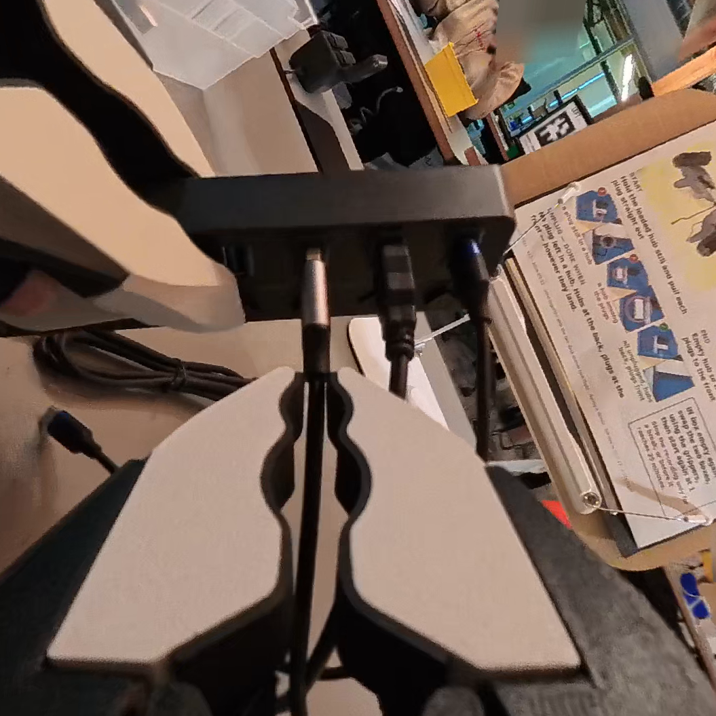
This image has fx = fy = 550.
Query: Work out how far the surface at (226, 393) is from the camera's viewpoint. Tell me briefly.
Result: Around 0.307 meters.
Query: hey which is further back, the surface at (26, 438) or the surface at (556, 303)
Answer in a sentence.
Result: The more distant is the surface at (556, 303).
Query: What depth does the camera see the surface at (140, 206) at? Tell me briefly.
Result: Approximately 0.131 meters.
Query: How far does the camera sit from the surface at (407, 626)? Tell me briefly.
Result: Around 0.067 meters.
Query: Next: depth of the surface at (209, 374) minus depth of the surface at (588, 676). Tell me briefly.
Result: About 0.238 meters.
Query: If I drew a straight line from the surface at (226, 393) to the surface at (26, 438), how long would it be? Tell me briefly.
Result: 0.119 meters or so.
